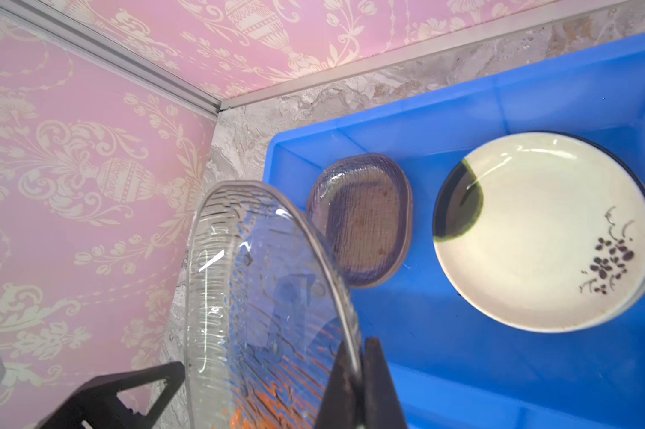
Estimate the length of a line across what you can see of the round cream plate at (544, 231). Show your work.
Physical size ≈ 15.0 cm
Edge pixels: (547, 132), (547, 333)
Apparent size = 333 − 132 = 201 px
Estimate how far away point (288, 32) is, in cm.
43.0
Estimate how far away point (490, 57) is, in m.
0.324
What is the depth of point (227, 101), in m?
0.673
